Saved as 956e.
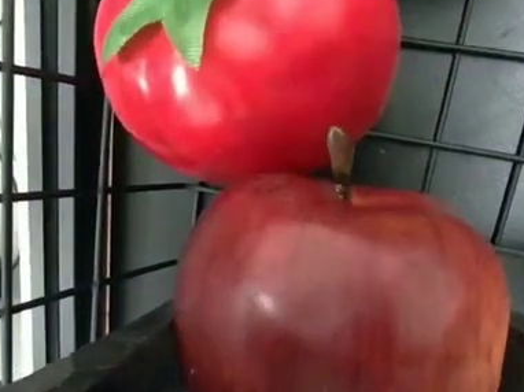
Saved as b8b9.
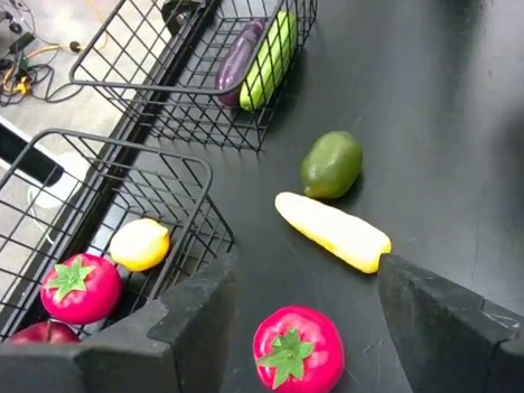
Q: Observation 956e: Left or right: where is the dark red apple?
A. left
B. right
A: B. right
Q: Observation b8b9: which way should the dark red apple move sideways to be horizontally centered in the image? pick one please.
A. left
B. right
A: B. right
